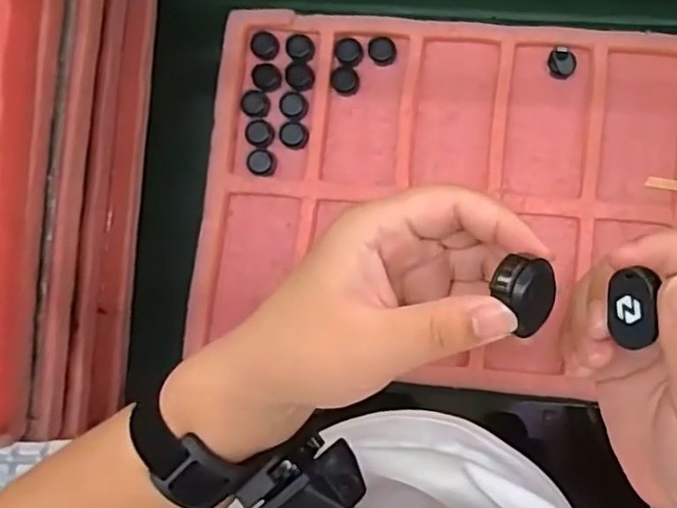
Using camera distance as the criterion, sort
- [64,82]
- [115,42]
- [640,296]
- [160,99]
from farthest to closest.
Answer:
[160,99]
[115,42]
[64,82]
[640,296]

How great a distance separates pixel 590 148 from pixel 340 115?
265 mm

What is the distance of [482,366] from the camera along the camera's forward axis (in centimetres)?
60.4

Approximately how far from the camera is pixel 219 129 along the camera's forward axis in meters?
0.66

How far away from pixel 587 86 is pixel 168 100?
0.69 m

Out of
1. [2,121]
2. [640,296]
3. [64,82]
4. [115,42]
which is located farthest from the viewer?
[115,42]

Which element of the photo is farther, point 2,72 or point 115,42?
point 115,42

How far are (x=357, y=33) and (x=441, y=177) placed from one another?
0.587 feet

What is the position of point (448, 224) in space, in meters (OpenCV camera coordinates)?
(0.043, -0.011, 0.230)

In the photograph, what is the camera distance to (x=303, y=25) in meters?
0.65

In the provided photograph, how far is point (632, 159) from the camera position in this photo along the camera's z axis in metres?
0.58

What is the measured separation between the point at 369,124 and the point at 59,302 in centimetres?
33.0

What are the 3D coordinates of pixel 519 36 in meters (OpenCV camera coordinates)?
(0.188, -0.226, 0.597)

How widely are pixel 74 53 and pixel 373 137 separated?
27.9 cm

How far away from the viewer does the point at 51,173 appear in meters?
0.56

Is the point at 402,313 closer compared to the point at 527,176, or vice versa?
the point at 402,313

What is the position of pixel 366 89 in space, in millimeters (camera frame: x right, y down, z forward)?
(33, -176, 644)

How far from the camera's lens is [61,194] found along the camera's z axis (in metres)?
0.57

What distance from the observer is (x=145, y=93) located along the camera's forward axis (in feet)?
2.27

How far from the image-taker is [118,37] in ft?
2.05

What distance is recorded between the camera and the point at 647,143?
57.7cm

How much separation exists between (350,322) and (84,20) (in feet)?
1.57

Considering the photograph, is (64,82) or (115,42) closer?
(64,82)
